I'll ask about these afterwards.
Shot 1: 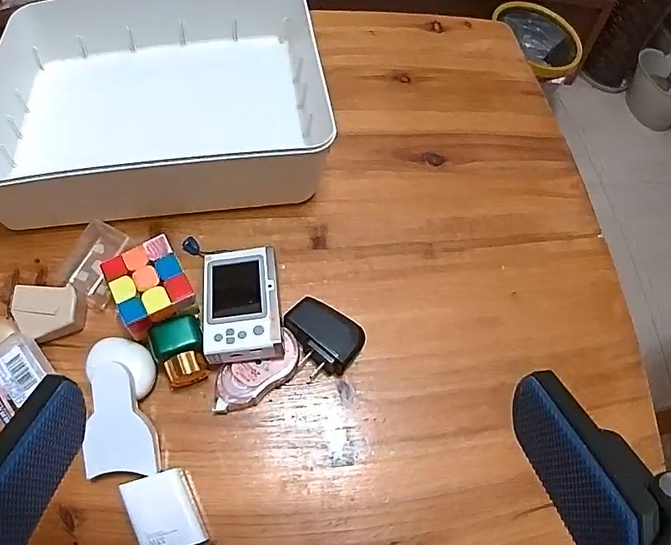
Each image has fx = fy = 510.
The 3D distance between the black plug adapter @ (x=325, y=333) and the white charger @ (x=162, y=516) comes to 17.1 centimetres.
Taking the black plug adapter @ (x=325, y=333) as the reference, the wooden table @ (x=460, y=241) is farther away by 7.3 centimetres.
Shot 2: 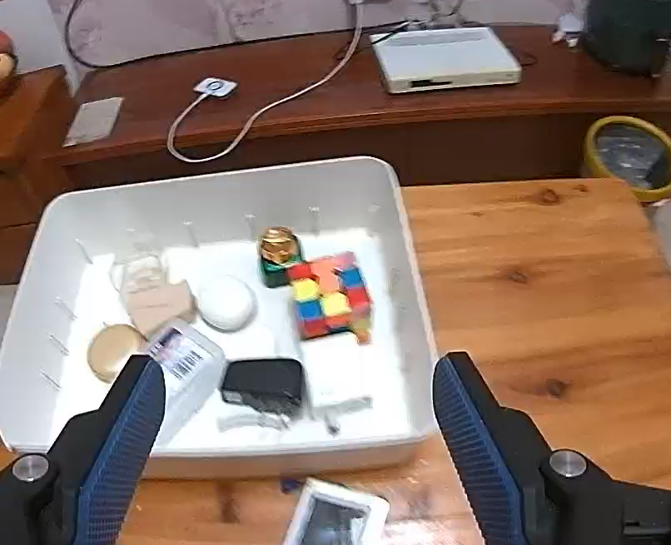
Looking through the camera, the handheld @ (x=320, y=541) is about 29.9 centimetres away.
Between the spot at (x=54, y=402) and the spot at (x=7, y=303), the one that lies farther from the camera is the spot at (x=7, y=303).
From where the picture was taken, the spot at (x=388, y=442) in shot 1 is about 36.1 centimetres away.
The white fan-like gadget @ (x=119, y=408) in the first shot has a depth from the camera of 31.7 centimetres.
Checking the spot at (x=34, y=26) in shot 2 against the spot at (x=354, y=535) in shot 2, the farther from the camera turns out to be the spot at (x=34, y=26) in shot 2.
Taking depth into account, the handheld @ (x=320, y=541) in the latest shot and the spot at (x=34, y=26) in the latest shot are 134.4 centimetres apart.
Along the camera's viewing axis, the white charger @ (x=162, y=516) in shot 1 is 29.7 centimetres out.
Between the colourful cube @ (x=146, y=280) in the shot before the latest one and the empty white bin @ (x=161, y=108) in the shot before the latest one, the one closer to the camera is the colourful cube.
